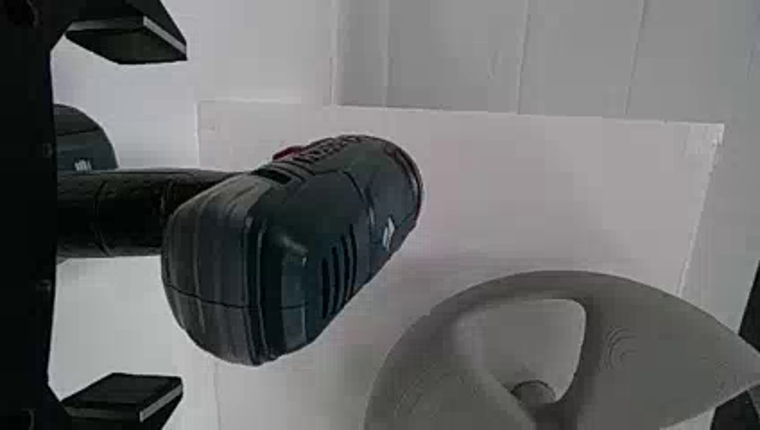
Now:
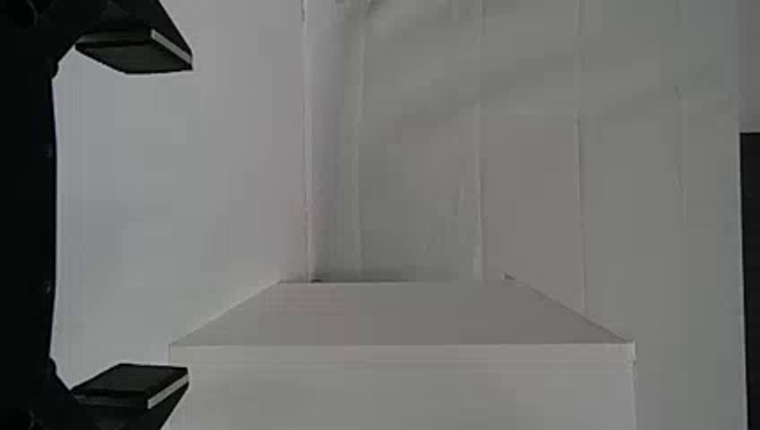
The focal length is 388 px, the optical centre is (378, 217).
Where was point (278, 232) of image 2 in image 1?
[304, 52]
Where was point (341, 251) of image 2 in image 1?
[365, 102]
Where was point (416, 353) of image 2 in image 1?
[473, 121]
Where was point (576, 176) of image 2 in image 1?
[634, 34]
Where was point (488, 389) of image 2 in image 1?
[547, 166]
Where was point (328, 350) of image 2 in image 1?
[375, 111]
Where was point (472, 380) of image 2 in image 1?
[531, 155]
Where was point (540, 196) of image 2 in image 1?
[589, 54]
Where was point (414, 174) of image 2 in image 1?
[453, 19]
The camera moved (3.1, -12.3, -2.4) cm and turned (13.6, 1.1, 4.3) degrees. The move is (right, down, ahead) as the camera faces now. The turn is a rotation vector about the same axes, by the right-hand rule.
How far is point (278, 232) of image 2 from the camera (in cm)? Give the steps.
In image 1: (304, 52)
Lens distortion: small
Corrected for the turn = (304, 52) rotated by (-13.6, -1.1, -4.3) degrees = (293, 158)
Parallax in y = 158 - 232 = -74 px
Pixels from centre = 158 - 217 = -59 px
Depth = (focal length × move down - pixels from centre × move ahead) / parallax = (388 × (-12.3) - (-59) × (-2.4)) / (-74) = (-4772.4 - 141.6) / (-74) = -4914 / (-74) = 66.4 cm
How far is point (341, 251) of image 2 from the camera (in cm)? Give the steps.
In image 1: (365, 102)
Lens distortion: small
Corrected for the turn = (365, 102) rotated by (-13.6, -1.1, -4.3) degrees = (353, 199)
Parallax in y = 199 - 251 = -52 px
Pixels from centre = 199 - 217 = -18 px
Depth = (focal length × move down - pixels from centre × move ahead) / parallax = (388 × (-12.3) - (-18) × (-2.4)) / (-52) = (-4772.4 - 43.2) / (-52) = -4815.6 / (-52) = 92.6 cm
